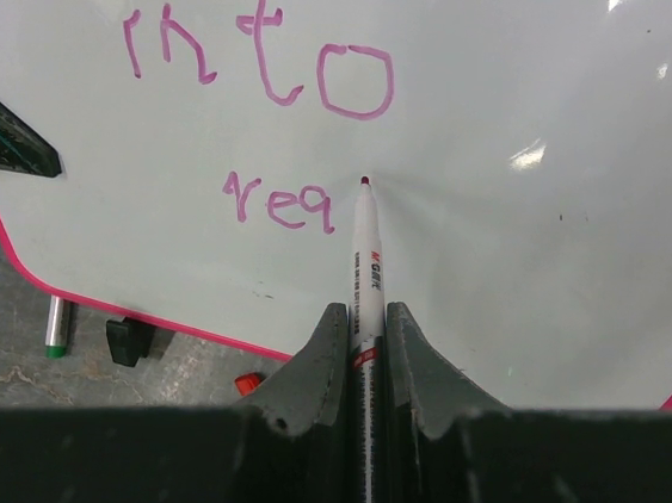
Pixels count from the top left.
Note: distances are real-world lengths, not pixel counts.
[INFO] Euclidean distance pixel (221, 320) to pixel (272, 185): 9.7 centimetres.
[INFO] distance to pixel (156, 247) minus distance to pixel (328, 36): 8.7 centimetres.
[INFO] shallower of pixel (571, 124) and pixel (272, 185): Pixel (571, 124).
[INFO] farther-by pixel (221, 320) vs pixel (572, 89): 12.2 centimetres.
[INFO] pixel (571, 124) distance from pixel (572, 89): 1.2 centimetres.
[INFO] pixel (283, 346) depth from viewpoint: 27.6 centimetres.
[INFO] measured distance pixel (283, 346) to pixel (328, 36): 16.4 centimetres.
